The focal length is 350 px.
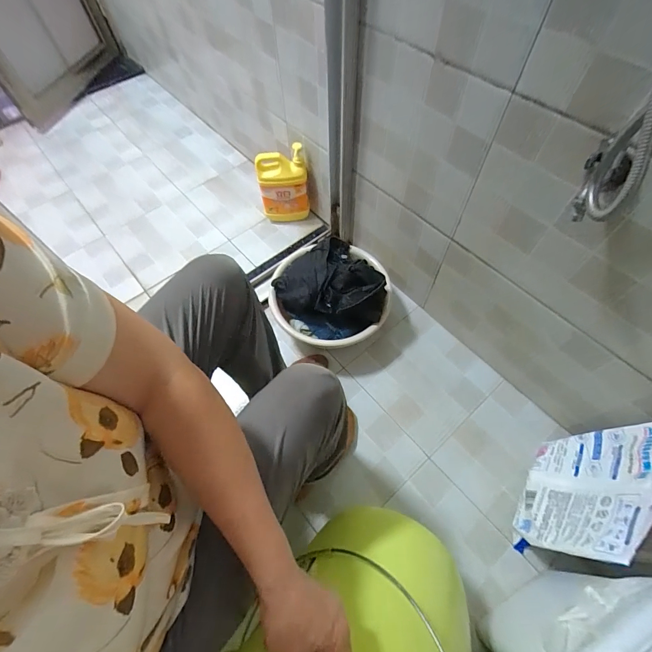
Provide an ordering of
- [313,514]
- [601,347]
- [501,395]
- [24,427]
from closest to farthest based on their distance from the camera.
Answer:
1. [24,427]
2. [601,347]
3. [313,514]
4. [501,395]

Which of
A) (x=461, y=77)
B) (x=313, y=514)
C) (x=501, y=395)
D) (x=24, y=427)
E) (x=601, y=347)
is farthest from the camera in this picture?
(x=501, y=395)

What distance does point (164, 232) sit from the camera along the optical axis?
116.3 centimetres

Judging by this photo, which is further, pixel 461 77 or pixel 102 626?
pixel 461 77

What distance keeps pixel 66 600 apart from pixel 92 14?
2.66 meters

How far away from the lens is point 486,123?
605mm

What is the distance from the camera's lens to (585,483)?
65.7 cm

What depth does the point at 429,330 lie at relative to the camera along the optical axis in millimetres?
958

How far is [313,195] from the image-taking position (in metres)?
1.12

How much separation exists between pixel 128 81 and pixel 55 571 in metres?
2.25

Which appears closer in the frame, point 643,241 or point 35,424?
point 35,424

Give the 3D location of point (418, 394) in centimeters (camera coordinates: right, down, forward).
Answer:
(23.6, 17.4, 88.0)

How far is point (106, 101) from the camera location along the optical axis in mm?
1696

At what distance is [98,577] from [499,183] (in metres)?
0.72

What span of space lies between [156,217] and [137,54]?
1.15m

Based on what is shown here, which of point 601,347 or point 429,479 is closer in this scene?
point 601,347

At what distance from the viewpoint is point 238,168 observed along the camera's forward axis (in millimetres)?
1337

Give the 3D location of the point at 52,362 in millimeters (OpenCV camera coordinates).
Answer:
(-182, 24, 229)

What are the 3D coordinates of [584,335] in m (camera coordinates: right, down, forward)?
(0.473, 0.017, 0.633)

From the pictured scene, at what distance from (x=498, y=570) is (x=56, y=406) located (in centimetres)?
82.4

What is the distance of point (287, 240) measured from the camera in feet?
3.65

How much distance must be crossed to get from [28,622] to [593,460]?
0.85 metres

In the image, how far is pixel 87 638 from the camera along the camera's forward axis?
198 mm
